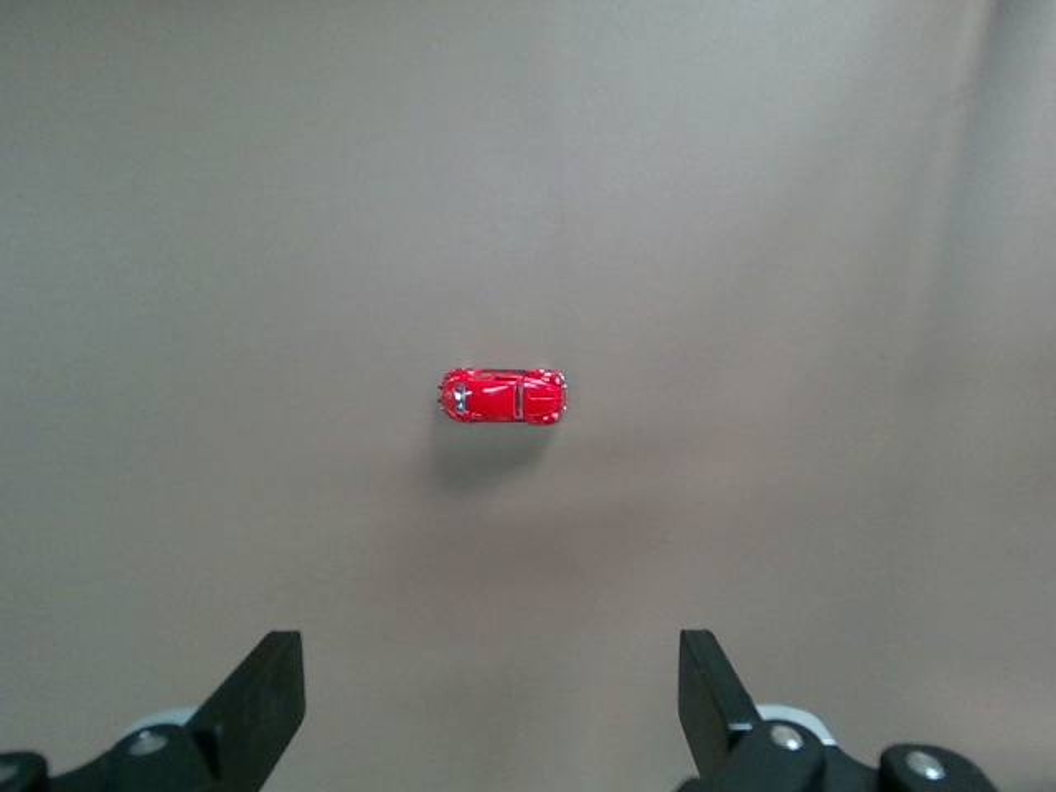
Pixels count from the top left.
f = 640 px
the glossy red toy at (474, 395) longest dimension: 10.5 cm
the glossy red toy at (474, 395) grip opening: 4.3 cm
the glossy red toy at (474, 395) camera distance: 53.9 cm
